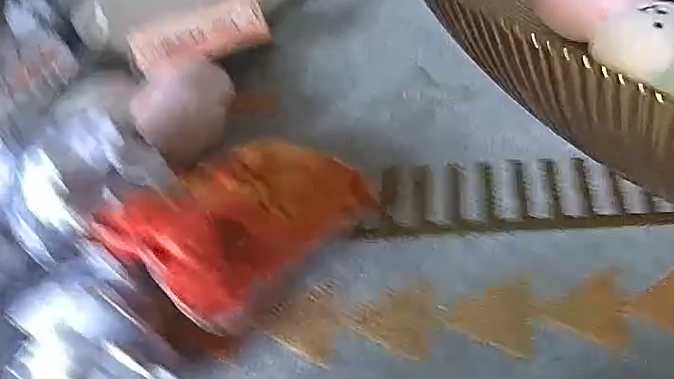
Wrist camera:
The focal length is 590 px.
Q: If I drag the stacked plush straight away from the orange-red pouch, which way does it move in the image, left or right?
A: right
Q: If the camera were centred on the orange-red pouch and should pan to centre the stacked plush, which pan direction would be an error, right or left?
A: left
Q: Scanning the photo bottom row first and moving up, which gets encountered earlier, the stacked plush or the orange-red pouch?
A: the orange-red pouch
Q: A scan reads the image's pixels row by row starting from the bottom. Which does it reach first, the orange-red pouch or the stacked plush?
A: the orange-red pouch
